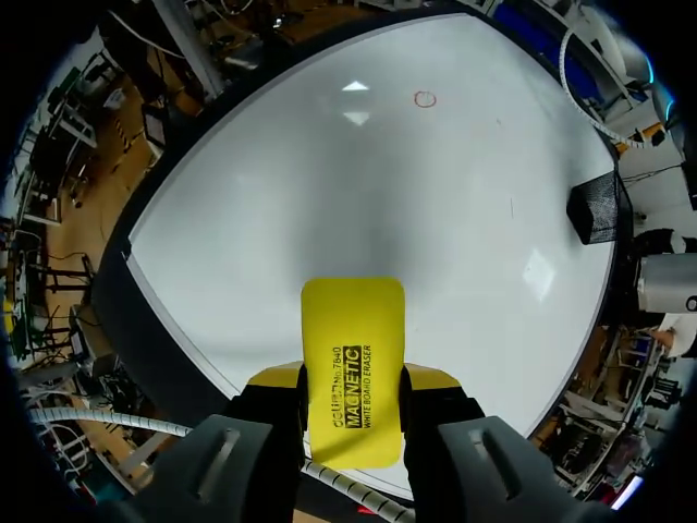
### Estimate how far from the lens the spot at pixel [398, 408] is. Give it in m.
It's roughly 0.087 m from the lens.

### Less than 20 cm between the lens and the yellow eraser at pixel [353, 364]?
Yes

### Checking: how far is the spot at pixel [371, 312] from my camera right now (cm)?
9.8 cm, roughly.

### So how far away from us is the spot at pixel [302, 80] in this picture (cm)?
Estimated at 20.2 cm.

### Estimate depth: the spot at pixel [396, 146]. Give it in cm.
20.2 cm or so.

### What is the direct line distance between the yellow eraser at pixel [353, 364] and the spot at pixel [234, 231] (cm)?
About 16.3 cm, straight-line.

